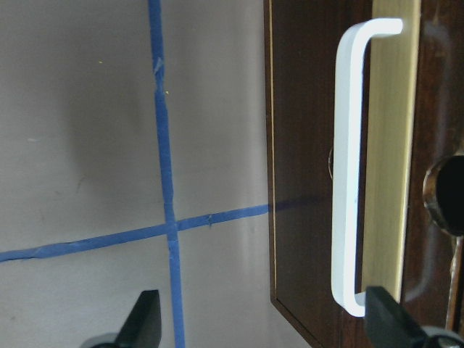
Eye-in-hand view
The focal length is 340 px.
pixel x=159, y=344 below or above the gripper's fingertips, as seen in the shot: below
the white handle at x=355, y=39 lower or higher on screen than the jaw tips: higher
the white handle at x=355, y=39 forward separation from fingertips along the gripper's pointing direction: 0.7 in
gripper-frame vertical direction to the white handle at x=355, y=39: up
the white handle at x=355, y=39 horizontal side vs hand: right
